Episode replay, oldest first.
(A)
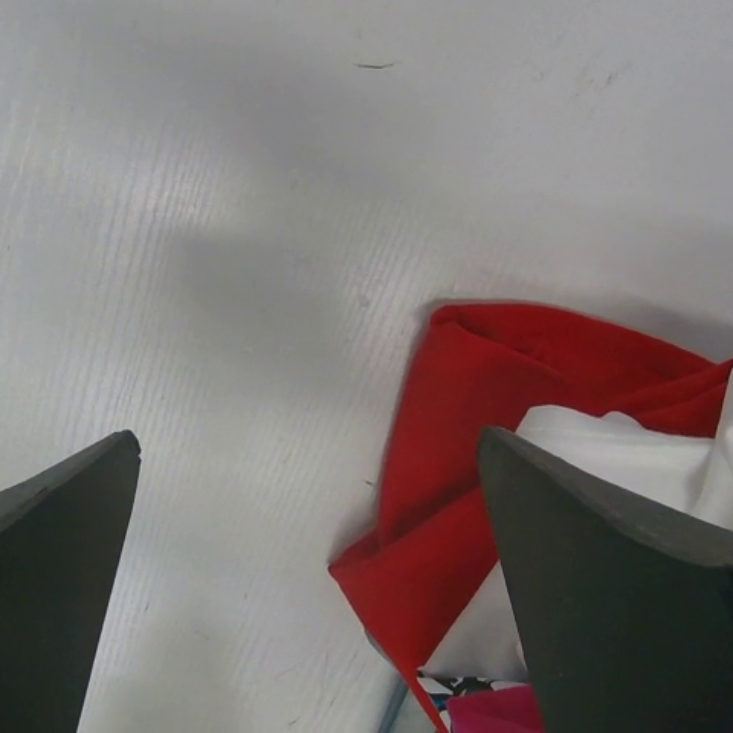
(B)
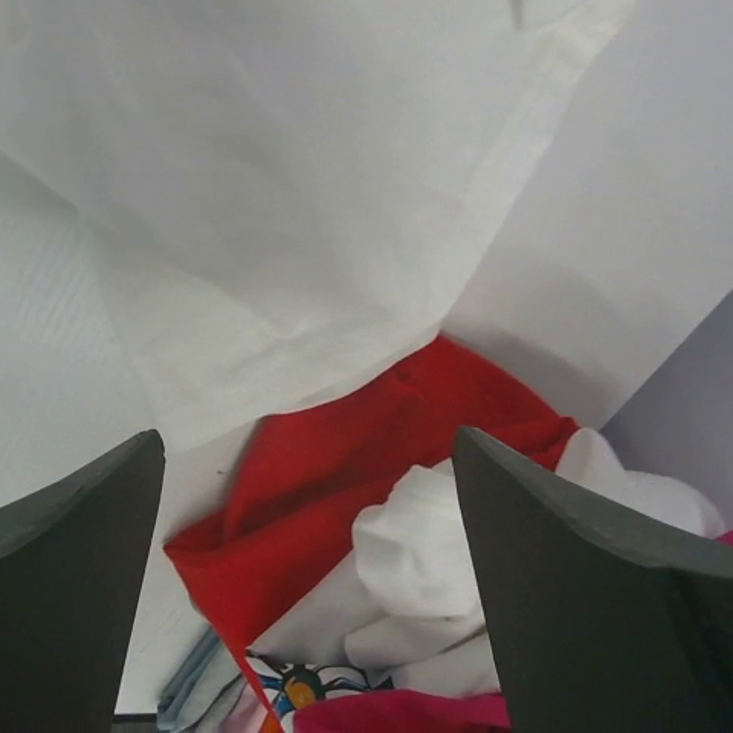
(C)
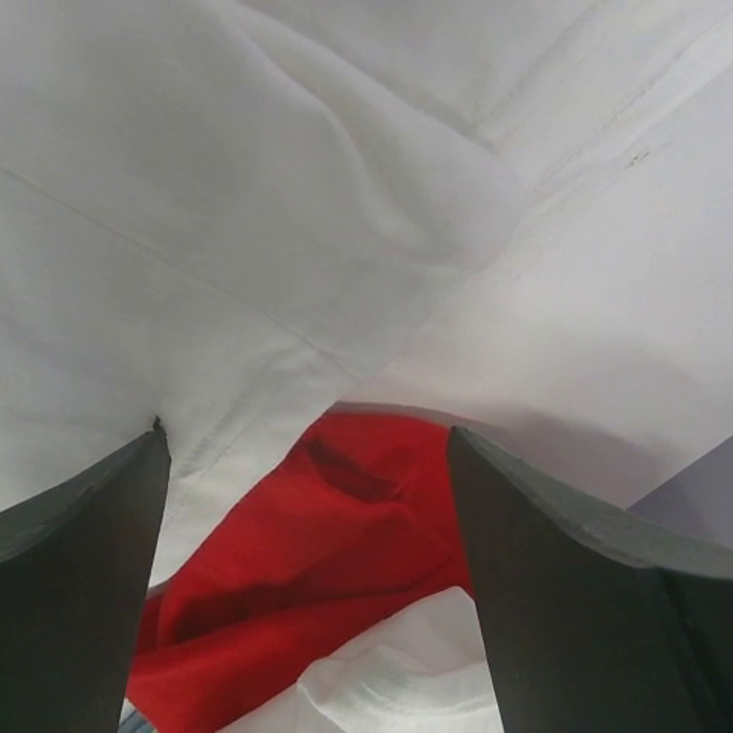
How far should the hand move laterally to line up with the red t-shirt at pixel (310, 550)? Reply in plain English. From here, 1 millimeter right.
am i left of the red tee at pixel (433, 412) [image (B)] Yes.
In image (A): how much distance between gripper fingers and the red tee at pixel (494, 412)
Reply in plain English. My estimate: 121 millimeters.
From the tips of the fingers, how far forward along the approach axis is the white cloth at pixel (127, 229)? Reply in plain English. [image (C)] 18 millimeters in the pointing direction.
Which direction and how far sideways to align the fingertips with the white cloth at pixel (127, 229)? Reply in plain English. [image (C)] Roughly 36 millimeters left for the white cloth at pixel (127, 229).
